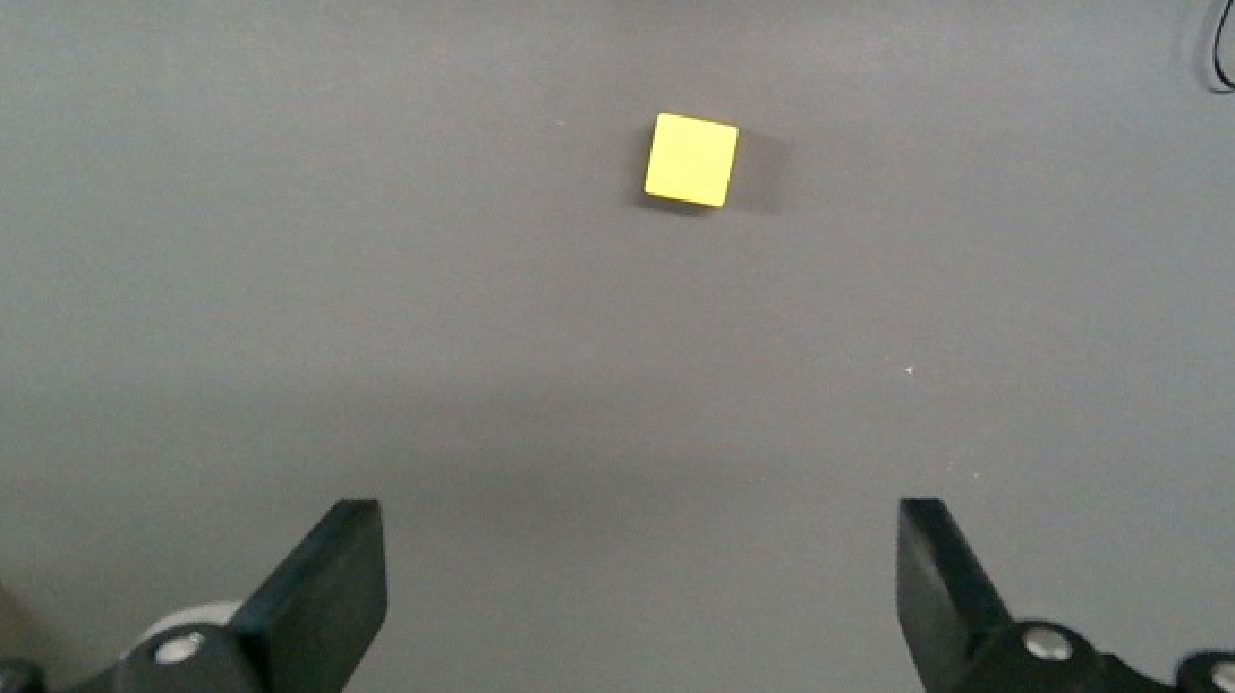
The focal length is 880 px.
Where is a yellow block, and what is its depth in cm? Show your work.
Location: (692, 155)
Edge pixels: (650, 152), (730, 168)
Size in the image = √((730 - 650)² + (168 - 152)²) = 82 px
Real size ≈ 5.0 cm
Distance = focal length · real size / size in the image = 880 · 5.0 / 82 = 53.7 cm
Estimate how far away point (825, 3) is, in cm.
57.4
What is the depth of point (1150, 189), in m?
0.570
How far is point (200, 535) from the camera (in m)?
0.635
